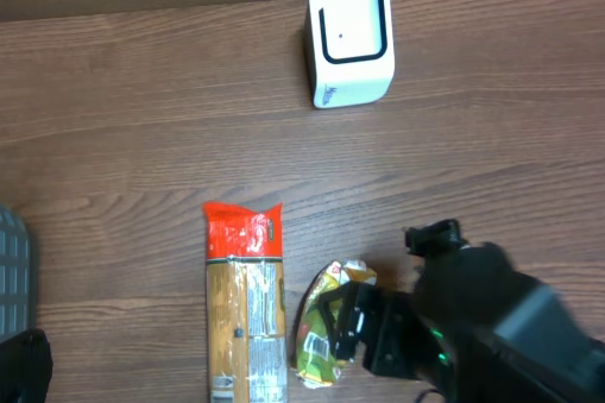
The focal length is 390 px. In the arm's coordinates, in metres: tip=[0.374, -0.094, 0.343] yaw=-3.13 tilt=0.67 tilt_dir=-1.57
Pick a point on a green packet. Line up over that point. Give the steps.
Green packet: at (317, 367)
Going straight down, the gripper lands at: (241, 312)
Gap right in the picture ~ 0.075 m
Gap up in the picture ~ -0.051 m
Picture right, in the arm's axes = (cos(yaw), sin(yaw)) = (cos(-3.13), sin(-3.13)) = (-1.000, -0.012)
Picture up, in the arm's axes = (-sin(yaw), cos(yaw)) = (0.012, -1.000)
Move = gap right * picture right + gap up * picture up = 0.075 * (-1.000, -0.012) + (-0.051) * (0.012, -1.000) = (-0.076, 0.050) m
Target = tip + move = (0.374, -0.094) + (-0.076, 0.050) = (0.298, -0.044) m
Distance to move = sqrt((-0.076)**2 + 0.050**2) = 0.091 m
Already lined up (within 0.02 m)? 0.091 >= 0.02, so no
